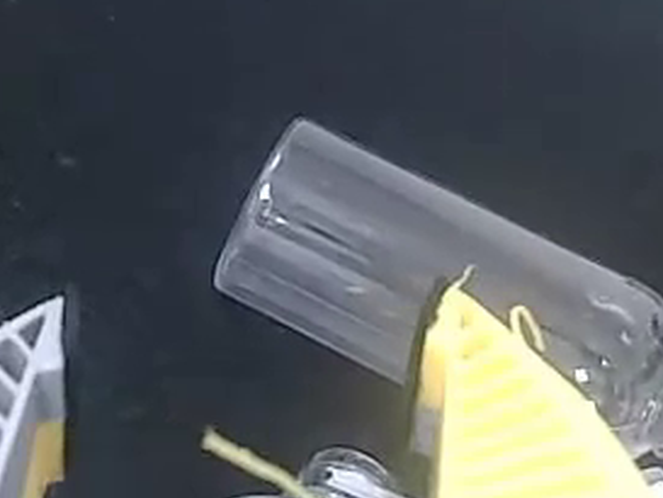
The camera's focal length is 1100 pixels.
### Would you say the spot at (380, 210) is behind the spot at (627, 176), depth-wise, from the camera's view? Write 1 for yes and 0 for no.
0

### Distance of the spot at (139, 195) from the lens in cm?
27.1

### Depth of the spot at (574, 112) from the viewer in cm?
35.3

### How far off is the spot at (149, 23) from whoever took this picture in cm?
31.6

